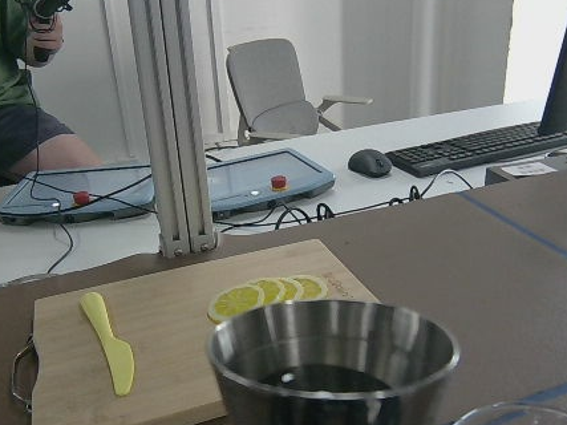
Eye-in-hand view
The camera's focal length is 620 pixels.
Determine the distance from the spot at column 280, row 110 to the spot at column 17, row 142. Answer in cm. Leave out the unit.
105.0
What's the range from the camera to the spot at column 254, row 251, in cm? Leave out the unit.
75.6
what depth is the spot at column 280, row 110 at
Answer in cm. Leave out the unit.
231.3
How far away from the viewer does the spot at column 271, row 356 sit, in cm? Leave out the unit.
19.2
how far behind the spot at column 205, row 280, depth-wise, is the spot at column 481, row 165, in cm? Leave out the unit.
64.4
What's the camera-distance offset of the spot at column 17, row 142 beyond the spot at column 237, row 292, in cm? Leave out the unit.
87.6
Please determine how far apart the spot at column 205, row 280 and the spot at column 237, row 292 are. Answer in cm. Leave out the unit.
6.0
